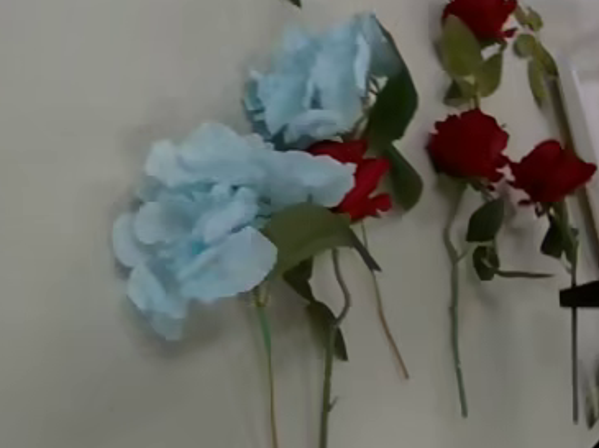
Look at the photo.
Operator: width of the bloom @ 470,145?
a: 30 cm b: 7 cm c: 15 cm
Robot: b: 7 cm
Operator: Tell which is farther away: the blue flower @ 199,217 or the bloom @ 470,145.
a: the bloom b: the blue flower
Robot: a: the bloom
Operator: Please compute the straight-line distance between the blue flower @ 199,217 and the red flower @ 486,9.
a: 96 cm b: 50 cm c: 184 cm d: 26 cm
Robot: b: 50 cm
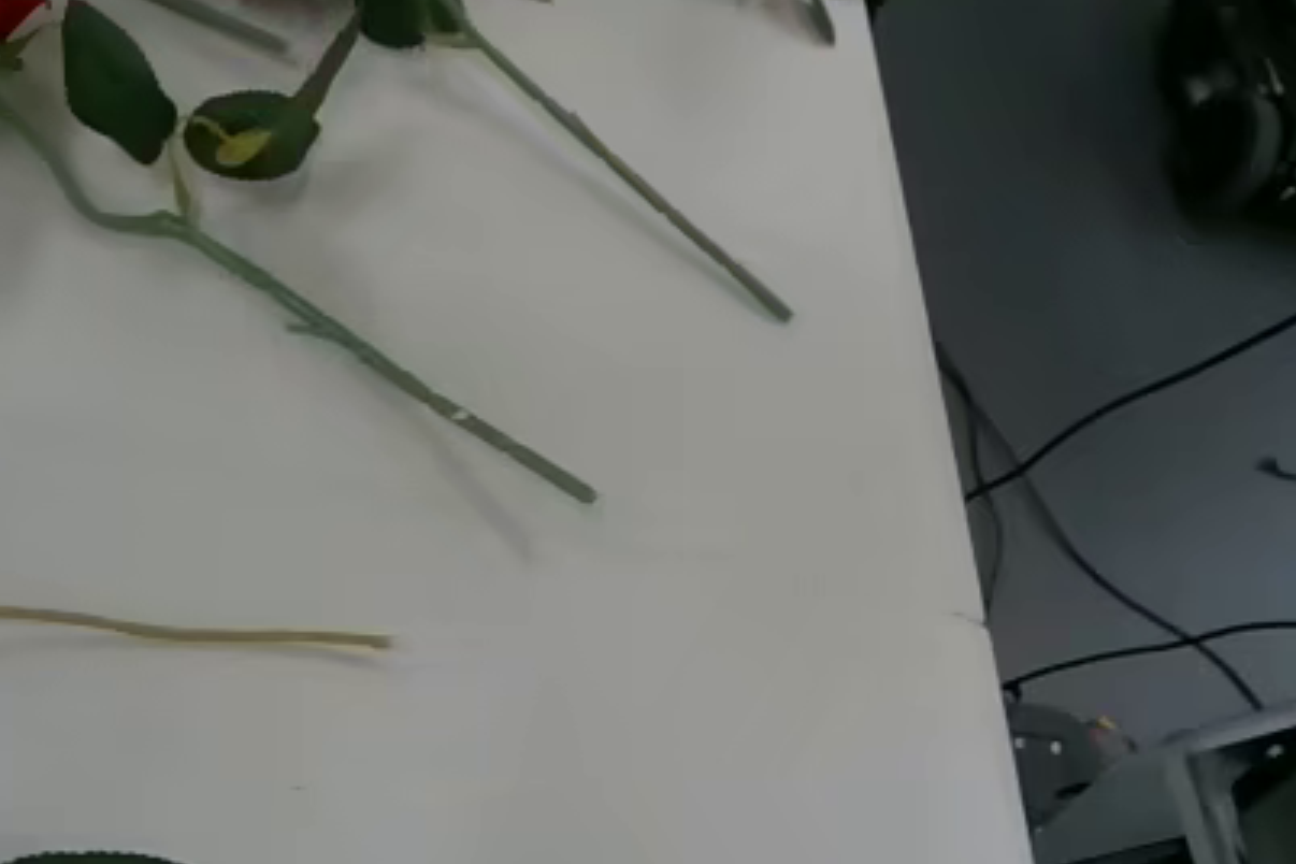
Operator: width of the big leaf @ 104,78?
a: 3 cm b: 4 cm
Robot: a: 3 cm
